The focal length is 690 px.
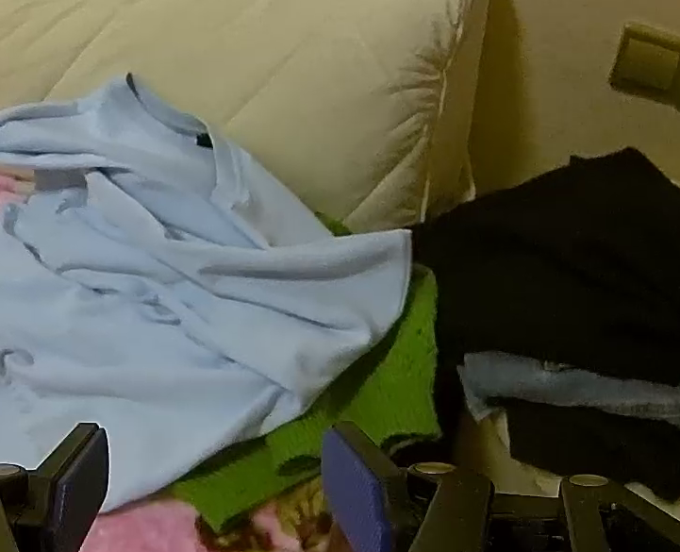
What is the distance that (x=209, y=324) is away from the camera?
0.605 meters

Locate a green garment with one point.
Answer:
(355, 410)

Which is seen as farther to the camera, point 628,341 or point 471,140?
point 471,140

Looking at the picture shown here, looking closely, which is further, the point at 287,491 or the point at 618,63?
the point at 618,63

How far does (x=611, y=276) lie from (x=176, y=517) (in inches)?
16.02

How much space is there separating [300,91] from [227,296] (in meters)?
0.213

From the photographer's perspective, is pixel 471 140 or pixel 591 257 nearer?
pixel 591 257

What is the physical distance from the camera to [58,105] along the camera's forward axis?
67.7 centimetres

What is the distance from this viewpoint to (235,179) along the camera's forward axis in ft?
2.131

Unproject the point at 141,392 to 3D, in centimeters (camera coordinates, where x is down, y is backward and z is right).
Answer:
(10.0, -58.6, -16.8)

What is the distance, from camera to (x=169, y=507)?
0.536 m

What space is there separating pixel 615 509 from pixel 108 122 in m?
0.664

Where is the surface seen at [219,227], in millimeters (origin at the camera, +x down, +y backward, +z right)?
(-43, -627, -107)

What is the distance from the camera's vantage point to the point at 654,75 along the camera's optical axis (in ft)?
2.531

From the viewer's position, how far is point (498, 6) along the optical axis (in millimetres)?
767

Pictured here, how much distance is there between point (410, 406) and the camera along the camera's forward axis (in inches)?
22.08

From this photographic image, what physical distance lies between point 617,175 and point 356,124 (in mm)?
298

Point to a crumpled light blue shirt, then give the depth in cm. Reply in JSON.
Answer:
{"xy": [142, 304], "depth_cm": 64.9}

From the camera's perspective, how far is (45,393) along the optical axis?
58.7cm
